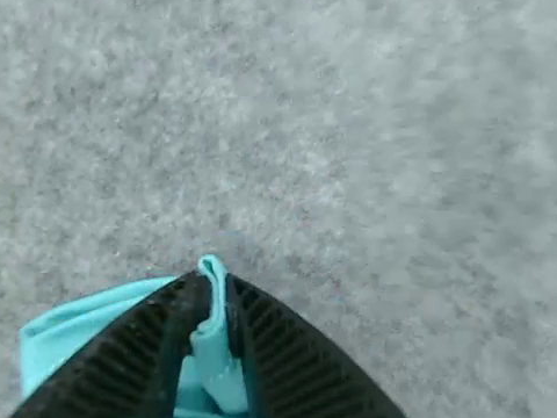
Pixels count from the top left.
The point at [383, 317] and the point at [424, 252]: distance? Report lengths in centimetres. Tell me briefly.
The 3D distance between the point at [383, 317] and the point at [424, 252] comes to 2.4 cm.

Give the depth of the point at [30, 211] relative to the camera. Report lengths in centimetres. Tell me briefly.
In camera coordinates, the point at [30, 211] has a depth of 13.4 cm.

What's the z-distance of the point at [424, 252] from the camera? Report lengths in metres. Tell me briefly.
From the viewpoint of this photo, the point at [424, 252] is 0.168 m away.

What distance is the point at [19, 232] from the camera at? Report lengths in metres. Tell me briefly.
From where the picture was taken, the point at [19, 232] is about 0.134 m away.

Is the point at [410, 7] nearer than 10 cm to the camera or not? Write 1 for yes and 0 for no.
0

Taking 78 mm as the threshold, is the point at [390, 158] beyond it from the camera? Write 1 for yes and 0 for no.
1

